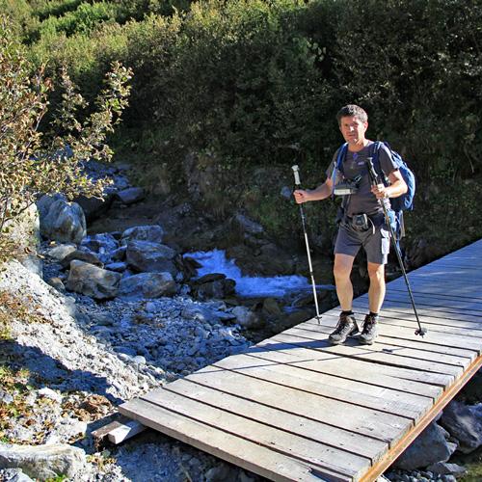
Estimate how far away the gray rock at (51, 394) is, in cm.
457.0
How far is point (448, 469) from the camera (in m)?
4.879
